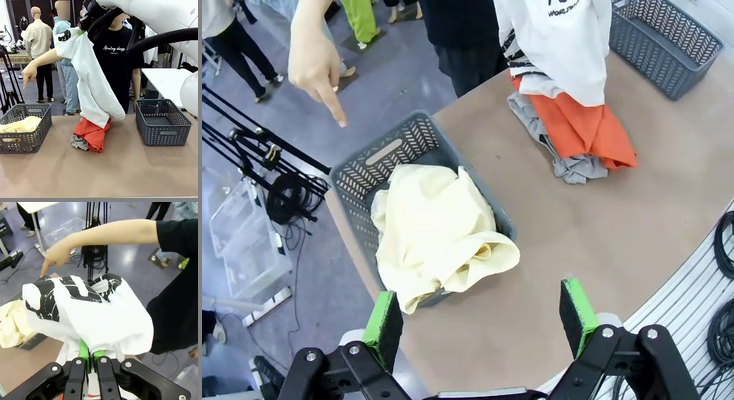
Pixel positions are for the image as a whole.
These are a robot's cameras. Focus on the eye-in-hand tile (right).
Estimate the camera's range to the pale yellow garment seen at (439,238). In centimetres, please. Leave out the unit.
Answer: 46.7
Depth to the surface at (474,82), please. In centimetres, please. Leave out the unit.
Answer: 102.0
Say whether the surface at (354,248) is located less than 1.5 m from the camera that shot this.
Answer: yes
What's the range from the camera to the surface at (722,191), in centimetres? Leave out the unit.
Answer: 49.8
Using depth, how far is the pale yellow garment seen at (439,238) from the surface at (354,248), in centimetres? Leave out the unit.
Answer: 24.8
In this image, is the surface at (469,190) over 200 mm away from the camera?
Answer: yes
